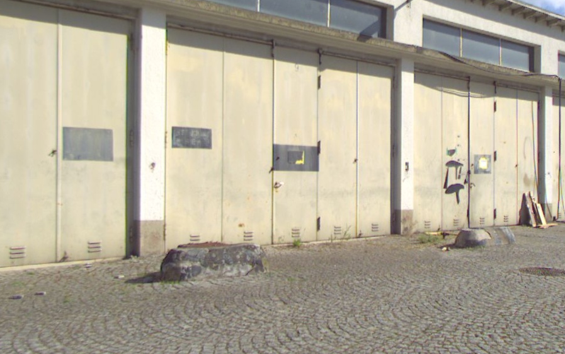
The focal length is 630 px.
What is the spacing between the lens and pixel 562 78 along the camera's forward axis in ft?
55.3

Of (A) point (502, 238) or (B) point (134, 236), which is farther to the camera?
(A) point (502, 238)

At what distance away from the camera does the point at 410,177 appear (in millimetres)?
13550

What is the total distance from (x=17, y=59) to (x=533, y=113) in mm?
13215

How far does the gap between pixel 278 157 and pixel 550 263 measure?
4931 mm

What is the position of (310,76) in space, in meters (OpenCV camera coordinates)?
(0.54, -1.85, 11.95)

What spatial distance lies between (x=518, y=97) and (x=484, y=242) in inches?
256

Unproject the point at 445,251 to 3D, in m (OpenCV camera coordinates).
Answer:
(2.82, 1.23, 10.68)

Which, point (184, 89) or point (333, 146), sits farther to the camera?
point (333, 146)

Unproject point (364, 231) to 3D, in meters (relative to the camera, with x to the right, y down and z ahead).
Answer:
(1.69, 1.08, 12.79)

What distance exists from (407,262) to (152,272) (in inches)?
148

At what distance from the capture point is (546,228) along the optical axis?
15.3m

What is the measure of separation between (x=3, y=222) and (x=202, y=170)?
3.16m

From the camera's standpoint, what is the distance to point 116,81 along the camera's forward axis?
9.62 metres

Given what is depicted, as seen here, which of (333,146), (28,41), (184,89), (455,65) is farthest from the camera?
(455,65)

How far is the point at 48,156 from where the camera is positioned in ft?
29.7

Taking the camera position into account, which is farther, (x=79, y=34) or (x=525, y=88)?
(x=525, y=88)

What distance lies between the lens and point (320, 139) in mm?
12092

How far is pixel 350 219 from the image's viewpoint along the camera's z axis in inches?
496

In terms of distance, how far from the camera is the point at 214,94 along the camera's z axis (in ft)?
35.0

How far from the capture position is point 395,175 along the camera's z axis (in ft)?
44.2

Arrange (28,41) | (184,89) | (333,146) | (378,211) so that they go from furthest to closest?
(378,211)
(333,146)
(184,89)
(28,41)

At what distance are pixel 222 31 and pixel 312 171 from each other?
3.09m
